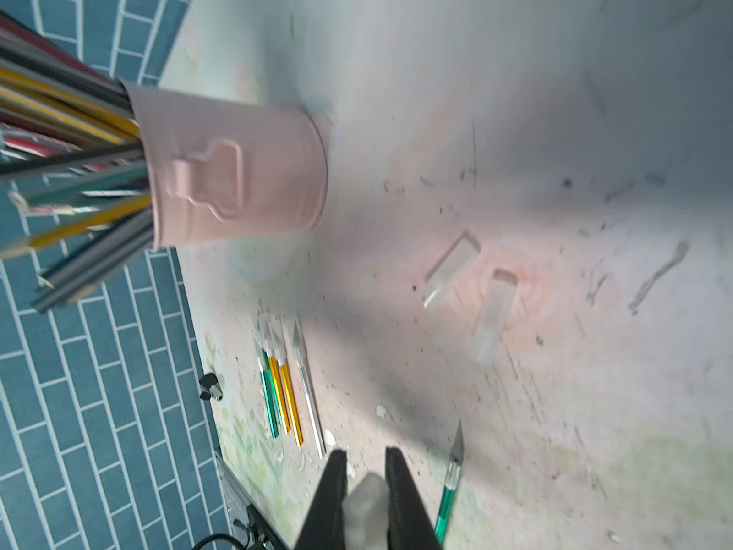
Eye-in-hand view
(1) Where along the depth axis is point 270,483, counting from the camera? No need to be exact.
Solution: Somewhere near 47 centimetres.
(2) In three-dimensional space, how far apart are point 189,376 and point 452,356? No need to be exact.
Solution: I get 69 centimetres.
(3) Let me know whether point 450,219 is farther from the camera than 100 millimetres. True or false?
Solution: true
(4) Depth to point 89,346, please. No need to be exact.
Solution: Estimated at 56 centimetres.
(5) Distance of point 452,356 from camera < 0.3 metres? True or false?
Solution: true
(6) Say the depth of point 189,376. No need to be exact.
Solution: About 68 centimetres.
